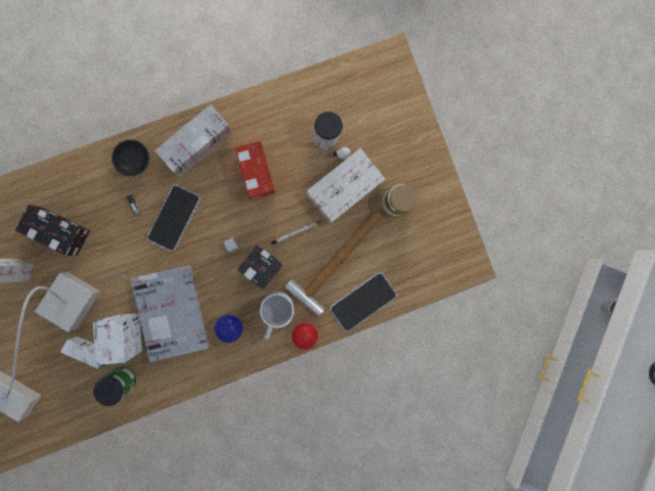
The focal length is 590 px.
<question>Estimate how far from the lens the bowl at [130, 158] is. Use m. Format: JSON</question>
<answer>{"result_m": 1.4}</answer>
<question>Tell me how far it is between the point at [313, 355] and the bowl at [130, 158]. Use m. Format: JSON</question>
<answer>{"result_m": 1.0}</answer>
<question>Where along the depth axis is the box at [81, 351], counting from the camera in m? Format: JSON</question>
<answer>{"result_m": 1.4}</answer>
<question>What's the depth to the point at [347, 189] in m? Format: JSON</question>
<answer>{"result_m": 1.4}</answer>
<question>Q: distance between the book at [170, 313] and the box at [81, 351] in m? Format: JSON</question>
<answer>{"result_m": 0.2}</answer>
<question>Is it the case that the point at [313, 355] lies farther from the camera than the point at [111, 169]? Format: JSON</question>
<answer>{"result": true}</answer>
<question>Tell me how far into the scene the book at [170, 313] sits, measured from the camera. Use m. Format: JSON</question>
<answer>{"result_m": 1.4}</answer>
<question>In this image, is the point at [93, 289] over 2 m away from the camera? Format: JSON</question>
<answer>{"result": false}</answer>
